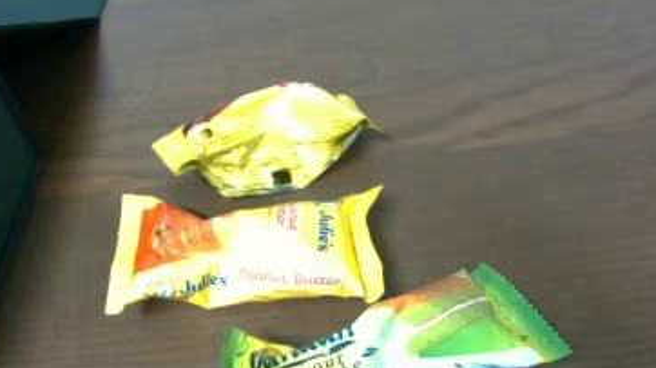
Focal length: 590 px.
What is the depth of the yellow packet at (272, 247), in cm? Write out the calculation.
True span ≈ 11.3 cm
Edge pixels: (116, 254), (371, 244)
Span in pixels = √((371 - 116)² + (254 - 244)²) = 255 px
Distance from the camera = focal length × true span / span in pixels = 590 × 11.3 / 255 = 26.1 cm
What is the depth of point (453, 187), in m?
0.280
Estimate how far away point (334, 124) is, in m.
0.290
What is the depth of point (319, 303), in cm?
25.3
